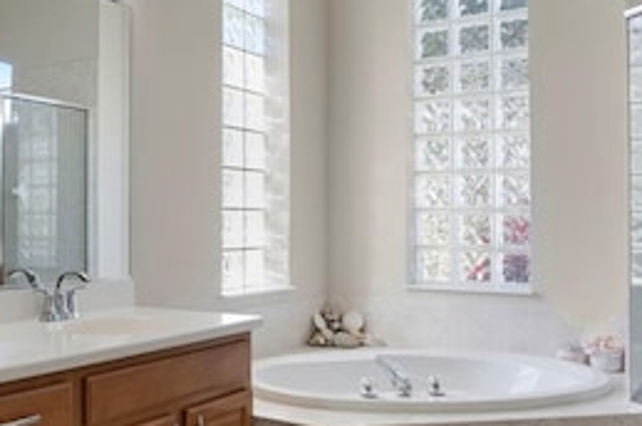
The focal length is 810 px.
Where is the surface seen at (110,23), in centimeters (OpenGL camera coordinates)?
(-76, 69, -283)

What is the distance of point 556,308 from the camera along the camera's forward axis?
3943mm

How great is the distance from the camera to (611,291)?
384 cm

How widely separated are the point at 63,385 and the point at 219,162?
1.69 m

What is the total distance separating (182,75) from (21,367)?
5.73 ft

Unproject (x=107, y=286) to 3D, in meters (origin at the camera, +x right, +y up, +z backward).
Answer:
(-0.76, -0.26, -2.80)

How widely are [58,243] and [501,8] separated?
2544 millimetres

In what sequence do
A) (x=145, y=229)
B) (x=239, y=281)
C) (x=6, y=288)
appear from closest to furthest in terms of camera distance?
(x=6, y=288), (x=145, y=229), (x=239, y=281)

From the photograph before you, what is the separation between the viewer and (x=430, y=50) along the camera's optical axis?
4.26 metres

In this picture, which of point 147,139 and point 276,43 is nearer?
point 147,139

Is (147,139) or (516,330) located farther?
(516,330)

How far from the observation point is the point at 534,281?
3.98m

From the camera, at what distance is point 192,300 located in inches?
127

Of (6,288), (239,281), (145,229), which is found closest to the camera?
(6,288)

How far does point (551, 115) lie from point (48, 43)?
2.37 m

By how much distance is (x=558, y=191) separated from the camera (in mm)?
3939

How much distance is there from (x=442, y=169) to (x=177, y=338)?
7.34 ft

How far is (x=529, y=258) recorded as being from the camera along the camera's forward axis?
13.2 ft

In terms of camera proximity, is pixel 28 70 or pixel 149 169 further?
pixel 149 169

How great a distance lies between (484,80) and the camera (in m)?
4.14

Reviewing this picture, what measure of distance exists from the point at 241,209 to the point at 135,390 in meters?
1.72

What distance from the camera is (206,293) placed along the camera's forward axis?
332 centimetres

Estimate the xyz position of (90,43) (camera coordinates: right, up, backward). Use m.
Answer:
(-0.81, 0.60, -2.74)
